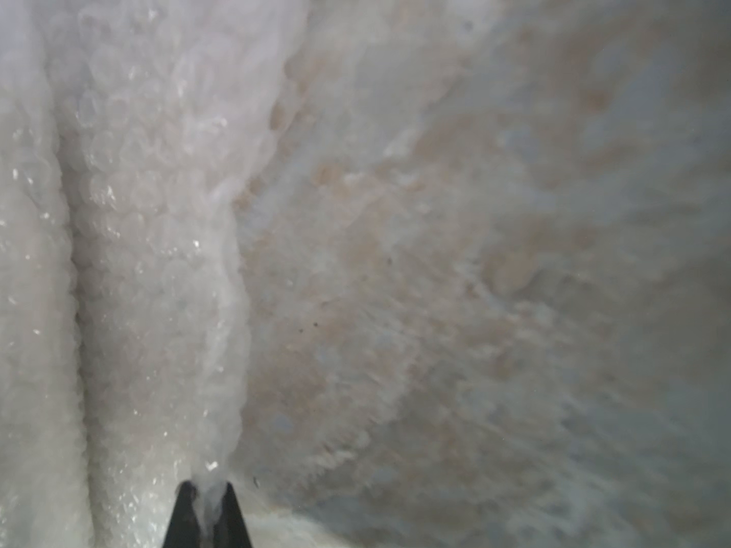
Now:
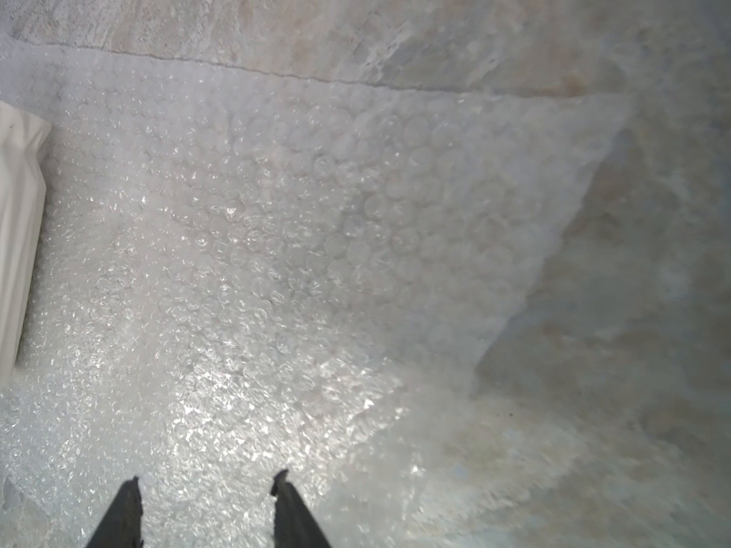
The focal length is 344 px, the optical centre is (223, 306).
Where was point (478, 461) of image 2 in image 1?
[298, 404]
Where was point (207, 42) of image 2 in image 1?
out of view
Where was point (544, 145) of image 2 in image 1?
out of view
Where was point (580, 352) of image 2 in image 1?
[374, 193]
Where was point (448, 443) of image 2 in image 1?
[259, 387]
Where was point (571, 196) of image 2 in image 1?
out of view
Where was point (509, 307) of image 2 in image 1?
[270, 159]
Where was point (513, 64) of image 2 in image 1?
out of view
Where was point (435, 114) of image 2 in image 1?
out of view
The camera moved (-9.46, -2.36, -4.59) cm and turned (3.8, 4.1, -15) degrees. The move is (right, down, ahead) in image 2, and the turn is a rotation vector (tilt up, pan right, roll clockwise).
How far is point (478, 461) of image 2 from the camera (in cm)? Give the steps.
Match in image 1: (298, 404)
Lens distortion: small, but non-square pixels can throw off triangulation
Depth by eye ≈ 13.5 cm
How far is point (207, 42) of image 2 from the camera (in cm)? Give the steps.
Match in image 1: out of view, so can't triangulate
Depth by eye ≈ 18.7 cm
